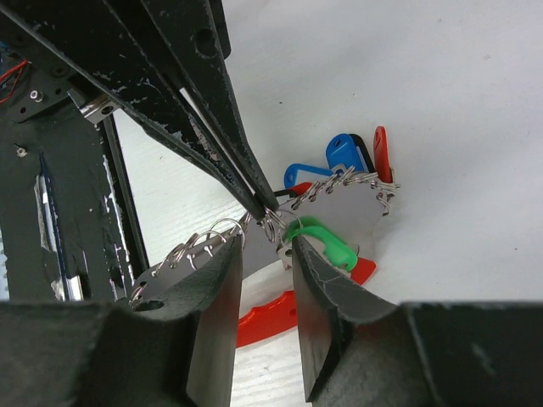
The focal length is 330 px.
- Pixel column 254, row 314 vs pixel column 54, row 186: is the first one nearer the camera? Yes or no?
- yes
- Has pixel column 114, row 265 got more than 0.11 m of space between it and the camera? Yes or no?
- yes
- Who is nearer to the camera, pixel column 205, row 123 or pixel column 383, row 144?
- pixel column 205, row 123
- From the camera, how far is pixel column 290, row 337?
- 0.218 m
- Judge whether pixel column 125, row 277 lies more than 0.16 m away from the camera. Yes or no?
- yes
